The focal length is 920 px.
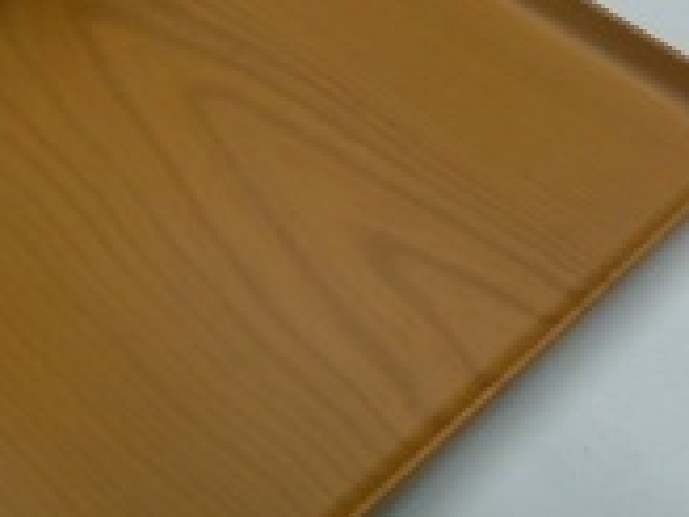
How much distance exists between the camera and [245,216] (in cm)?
26.0

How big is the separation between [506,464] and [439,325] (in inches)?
1.58

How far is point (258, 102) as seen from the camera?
289mm

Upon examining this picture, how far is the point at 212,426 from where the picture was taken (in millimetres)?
220

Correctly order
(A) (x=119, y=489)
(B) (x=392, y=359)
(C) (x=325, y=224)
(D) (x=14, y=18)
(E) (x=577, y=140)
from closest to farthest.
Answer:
(A) (x=119, y=489) < (B) (x=392, y=359) < (C) (x=325, y=224) < (E) (x=577, y=140) < (D) (x=14, y=18)

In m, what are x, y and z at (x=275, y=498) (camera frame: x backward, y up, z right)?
(-0.209, -0.055, -0.016)

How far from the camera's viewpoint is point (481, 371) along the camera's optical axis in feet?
0.758

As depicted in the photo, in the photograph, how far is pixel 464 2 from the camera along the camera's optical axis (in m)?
0.325

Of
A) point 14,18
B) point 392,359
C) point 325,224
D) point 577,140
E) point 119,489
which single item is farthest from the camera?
point 14,18

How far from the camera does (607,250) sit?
0.257m

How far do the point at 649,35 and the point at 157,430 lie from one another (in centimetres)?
20.2

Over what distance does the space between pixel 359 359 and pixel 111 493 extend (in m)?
0.068

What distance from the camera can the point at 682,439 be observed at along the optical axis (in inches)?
8.82

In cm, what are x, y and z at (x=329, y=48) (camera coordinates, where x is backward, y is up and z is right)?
(-30.6, 7.1, -0.5)

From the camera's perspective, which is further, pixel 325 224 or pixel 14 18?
pixel 14 18

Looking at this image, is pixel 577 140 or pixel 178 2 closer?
pixel 577 140

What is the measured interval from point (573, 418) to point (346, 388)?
5.7cm

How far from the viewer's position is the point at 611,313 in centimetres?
24.7

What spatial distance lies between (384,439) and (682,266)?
10.3 centimetres

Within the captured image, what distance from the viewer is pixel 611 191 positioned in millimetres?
271

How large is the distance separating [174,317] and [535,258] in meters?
0.100

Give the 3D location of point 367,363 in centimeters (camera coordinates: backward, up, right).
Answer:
(-23.2, -2.6, 0.6)

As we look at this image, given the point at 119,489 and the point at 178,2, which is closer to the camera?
the point at 119,489
